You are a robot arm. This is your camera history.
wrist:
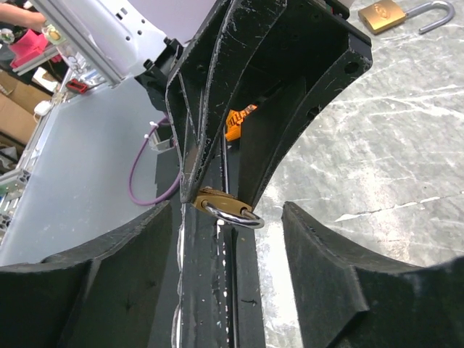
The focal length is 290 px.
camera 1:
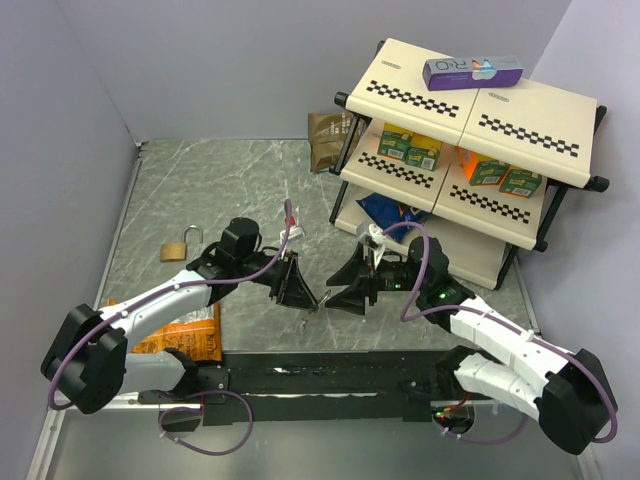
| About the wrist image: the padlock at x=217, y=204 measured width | 15mm |
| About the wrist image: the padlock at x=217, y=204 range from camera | 172mm |
